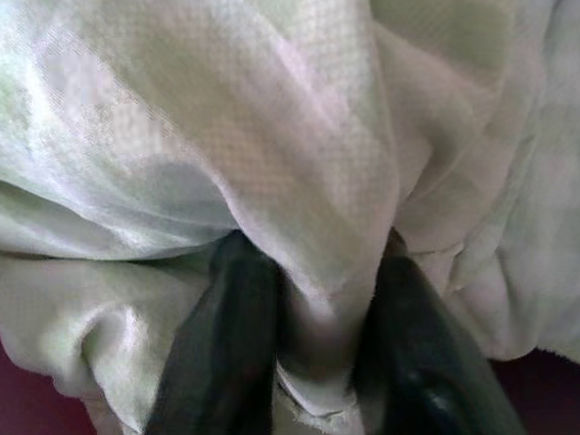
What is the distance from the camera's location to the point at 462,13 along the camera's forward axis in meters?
0.070

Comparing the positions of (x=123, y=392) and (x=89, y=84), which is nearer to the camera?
(x=89, y=84)

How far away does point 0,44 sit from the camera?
6.4 cm

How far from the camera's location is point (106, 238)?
0.087 metres

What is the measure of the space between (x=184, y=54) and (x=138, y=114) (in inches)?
0.46

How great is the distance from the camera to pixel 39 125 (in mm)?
66

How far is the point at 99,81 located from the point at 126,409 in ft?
0.227

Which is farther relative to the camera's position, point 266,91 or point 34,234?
point 34,234

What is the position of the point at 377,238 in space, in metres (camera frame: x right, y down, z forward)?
(0.013, 0.003, 0.063)

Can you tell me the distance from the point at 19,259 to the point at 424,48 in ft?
0.342

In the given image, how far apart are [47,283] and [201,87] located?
0.231ft

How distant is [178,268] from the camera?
0.314 ft

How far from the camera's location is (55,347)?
0.098m

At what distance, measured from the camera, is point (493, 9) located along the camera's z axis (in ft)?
0.236

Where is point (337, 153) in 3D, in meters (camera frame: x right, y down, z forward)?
(0.007, -0.009, 0.061)

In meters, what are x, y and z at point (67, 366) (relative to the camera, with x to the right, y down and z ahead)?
(-0.054, 0.036, 0.098)

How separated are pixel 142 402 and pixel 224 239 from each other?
42 mm

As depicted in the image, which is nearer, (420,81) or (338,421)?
(420,81)

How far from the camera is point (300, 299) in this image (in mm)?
66

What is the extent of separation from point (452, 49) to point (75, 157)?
66 millimetres

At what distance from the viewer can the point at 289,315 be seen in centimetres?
7.0
